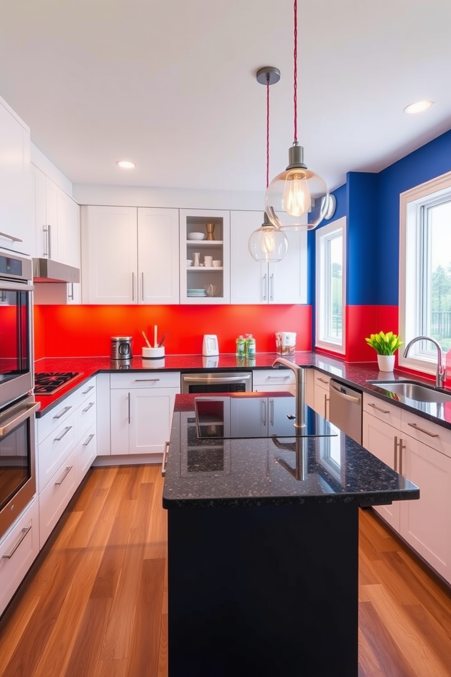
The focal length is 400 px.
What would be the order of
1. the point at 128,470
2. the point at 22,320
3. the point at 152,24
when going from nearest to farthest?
1. the point at 152,24
2. the point at 22,320
3. the point at 128,470

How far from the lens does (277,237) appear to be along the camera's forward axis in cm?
202

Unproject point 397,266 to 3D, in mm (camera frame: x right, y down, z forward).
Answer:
(1375, -576, 3193)

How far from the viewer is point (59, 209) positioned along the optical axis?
10.5ft

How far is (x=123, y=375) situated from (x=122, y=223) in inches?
56.1

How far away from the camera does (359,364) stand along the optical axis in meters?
3.49

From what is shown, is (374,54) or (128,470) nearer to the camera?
(374,54)

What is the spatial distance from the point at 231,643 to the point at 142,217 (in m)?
3.37

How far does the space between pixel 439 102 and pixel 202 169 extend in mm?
1764

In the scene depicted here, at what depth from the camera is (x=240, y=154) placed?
297 cm

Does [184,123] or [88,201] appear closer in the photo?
[184,123]

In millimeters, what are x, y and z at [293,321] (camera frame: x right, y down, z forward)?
(750, -182, 4379)

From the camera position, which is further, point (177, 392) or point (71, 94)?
point (177, 392)

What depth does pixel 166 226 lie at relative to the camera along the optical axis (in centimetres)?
379

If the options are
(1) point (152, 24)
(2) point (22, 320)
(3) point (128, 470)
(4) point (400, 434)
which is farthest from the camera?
(3) point (128, 470)

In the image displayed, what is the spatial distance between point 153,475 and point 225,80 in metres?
2.87

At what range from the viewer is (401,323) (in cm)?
315

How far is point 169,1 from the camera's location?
58.9 inches

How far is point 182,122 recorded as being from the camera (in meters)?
2.46

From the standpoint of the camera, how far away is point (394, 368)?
3.21 metres

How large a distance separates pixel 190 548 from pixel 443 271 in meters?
2.56

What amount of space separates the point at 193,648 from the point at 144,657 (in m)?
0.59

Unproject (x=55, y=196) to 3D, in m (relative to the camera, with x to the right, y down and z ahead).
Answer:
(-1.33, -1.11, 3.12)
